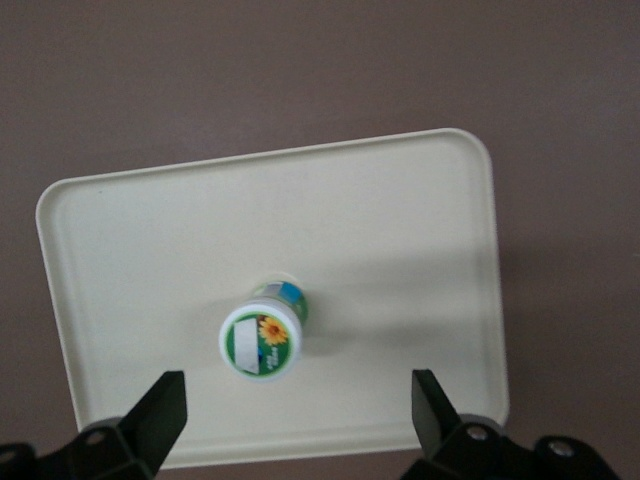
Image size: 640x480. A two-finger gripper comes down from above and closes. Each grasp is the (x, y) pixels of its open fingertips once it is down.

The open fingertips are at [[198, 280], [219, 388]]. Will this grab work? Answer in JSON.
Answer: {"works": false, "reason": "misses"}

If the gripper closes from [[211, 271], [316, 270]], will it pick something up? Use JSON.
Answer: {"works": false, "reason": "slips"}

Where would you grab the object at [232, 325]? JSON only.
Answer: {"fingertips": [[222, 303], [312, 353]]}

